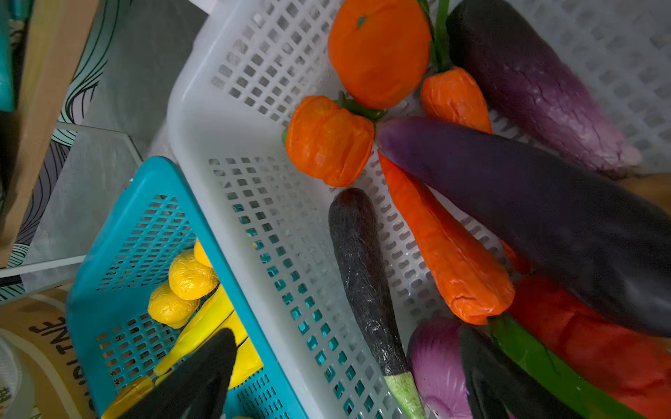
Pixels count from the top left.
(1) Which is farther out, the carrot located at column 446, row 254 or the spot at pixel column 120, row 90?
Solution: The spot at pixel column 120, row 90.
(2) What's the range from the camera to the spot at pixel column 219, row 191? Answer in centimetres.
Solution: Roughly 17.1 centimetres.
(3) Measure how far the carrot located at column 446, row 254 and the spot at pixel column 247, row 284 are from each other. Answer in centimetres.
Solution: Roughly 12.8 centimetres.
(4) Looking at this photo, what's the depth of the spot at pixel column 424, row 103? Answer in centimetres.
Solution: Roughly 17.6 centimetres.
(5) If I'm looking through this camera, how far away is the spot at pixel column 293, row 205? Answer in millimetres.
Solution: Roughly 212 millimetres.
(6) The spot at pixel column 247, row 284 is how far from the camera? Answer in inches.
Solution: Roughly 6.0 inches.
